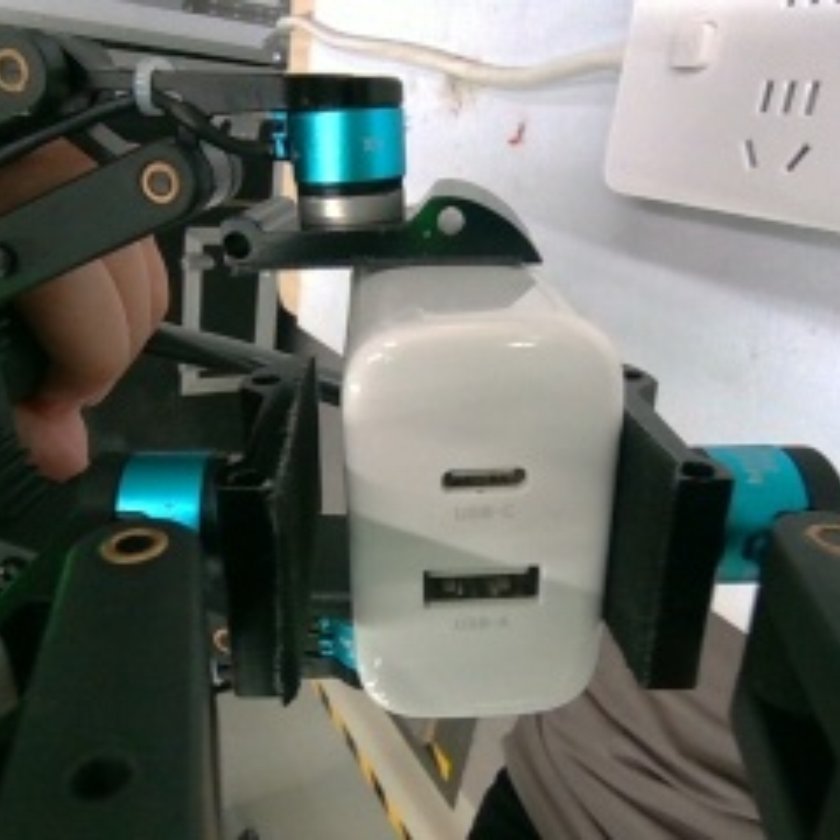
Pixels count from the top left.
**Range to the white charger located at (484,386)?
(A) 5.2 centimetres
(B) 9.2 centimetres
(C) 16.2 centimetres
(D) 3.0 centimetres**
B

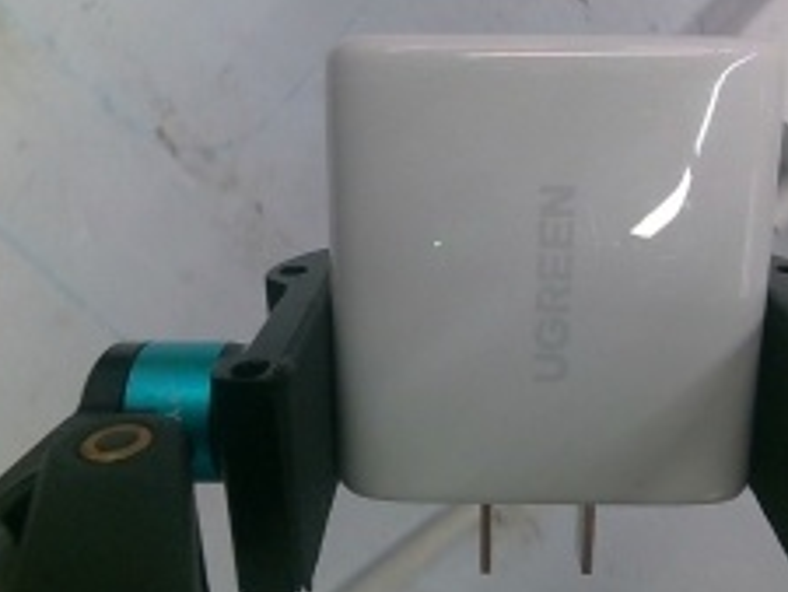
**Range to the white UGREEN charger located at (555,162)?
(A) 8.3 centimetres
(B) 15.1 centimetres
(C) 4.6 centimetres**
A

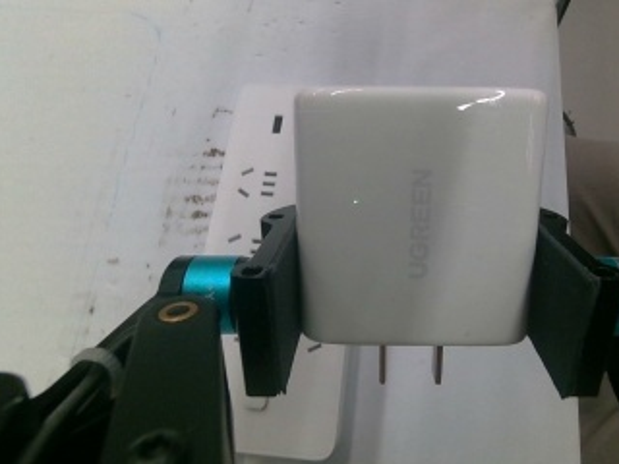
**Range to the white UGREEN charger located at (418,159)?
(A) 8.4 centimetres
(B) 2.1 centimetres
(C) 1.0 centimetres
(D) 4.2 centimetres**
A

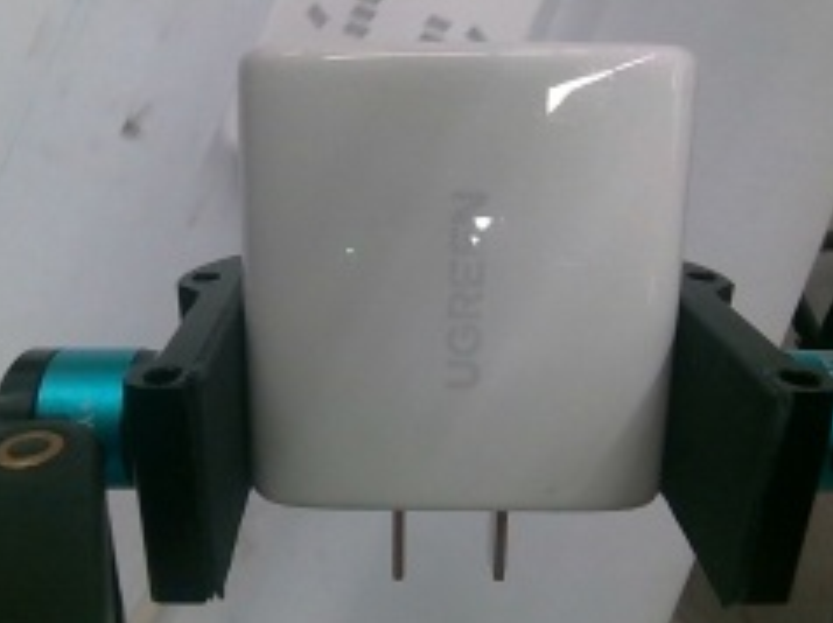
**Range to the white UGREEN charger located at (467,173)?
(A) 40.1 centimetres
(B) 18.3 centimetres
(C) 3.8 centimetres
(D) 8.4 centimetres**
D

